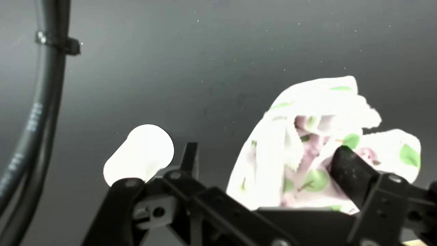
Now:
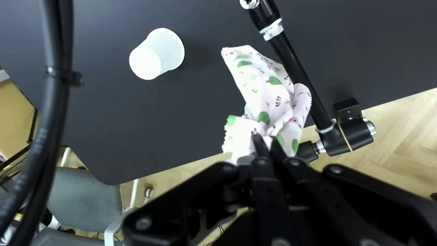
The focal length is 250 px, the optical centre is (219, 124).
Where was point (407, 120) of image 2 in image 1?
hidden
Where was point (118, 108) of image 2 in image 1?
[72, 204]
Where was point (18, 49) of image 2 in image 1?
out of view
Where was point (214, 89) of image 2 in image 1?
hidden
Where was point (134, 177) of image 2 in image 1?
out of view
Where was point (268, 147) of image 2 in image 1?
moved
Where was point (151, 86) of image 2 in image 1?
hidden
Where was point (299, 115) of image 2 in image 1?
moved
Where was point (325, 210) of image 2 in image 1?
on the gripper
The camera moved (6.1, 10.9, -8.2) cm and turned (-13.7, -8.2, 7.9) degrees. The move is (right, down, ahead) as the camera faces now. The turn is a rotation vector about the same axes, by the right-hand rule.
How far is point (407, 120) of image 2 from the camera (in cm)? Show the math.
Match in image 1: hidden, so can't triangulate
Depth by eye ≈ 121.6 cm
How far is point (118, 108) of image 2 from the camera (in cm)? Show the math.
Match in image 1: (72, 204)
Lens distortion: small
Without the rotation = (72, 204) rotated by (13.7, 8.2, -7.9) degrees = (129, 153)
Shift in y = 153 - 108 = 45 px
Pixels from centre = 153 - 124 = 29 px
Depth = (focal length * move down - pixels from centre * move ahead) / shift = (250 * 10.9 - 29 * (-8.2)) / 45 = (2725 - (-237.8)) / 45 = 2962.8 / 45 = 65.8 cm
